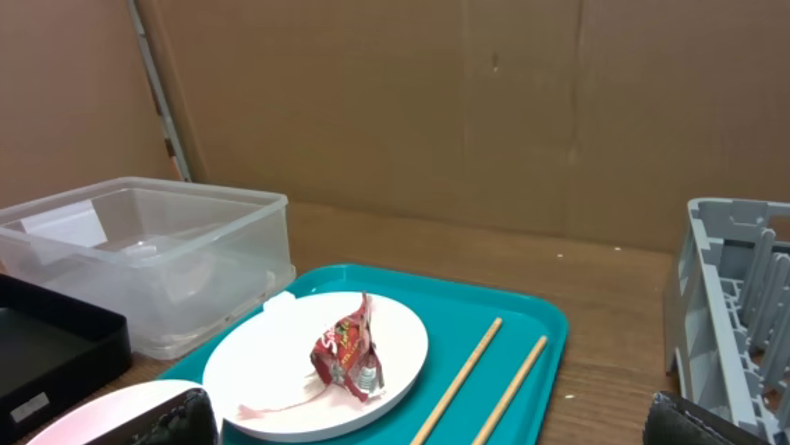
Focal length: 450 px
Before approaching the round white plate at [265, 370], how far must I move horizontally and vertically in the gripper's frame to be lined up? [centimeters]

You'd move 14.2 cm left and 18.6 cm down.

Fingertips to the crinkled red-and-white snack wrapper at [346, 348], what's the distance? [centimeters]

Distance is 26.7 cm.

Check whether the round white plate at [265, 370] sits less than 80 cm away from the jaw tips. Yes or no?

yes

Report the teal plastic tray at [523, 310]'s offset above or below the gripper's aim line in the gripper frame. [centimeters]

It's 17.1 cm down.

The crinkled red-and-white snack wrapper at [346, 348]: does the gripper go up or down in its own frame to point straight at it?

The gripper should go down.

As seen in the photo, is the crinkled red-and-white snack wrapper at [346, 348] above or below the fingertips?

The crinkled red-and-white snack wrapper at [346, 348] appears above the fingertips in the photo.

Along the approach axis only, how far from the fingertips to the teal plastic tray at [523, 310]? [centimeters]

About 31.4 cm along the axis.

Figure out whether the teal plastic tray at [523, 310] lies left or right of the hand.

It's right for the teal plastic tray at [523, 310].

